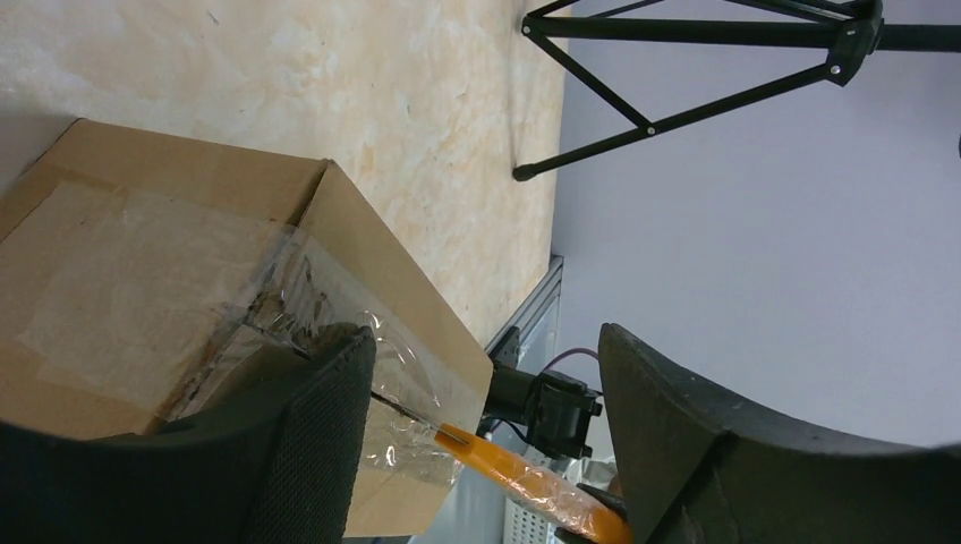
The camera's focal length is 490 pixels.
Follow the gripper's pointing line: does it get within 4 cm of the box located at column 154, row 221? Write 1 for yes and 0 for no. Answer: 0
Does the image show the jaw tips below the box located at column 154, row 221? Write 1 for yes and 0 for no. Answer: 1
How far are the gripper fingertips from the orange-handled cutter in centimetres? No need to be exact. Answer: 8 cm
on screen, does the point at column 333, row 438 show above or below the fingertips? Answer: below
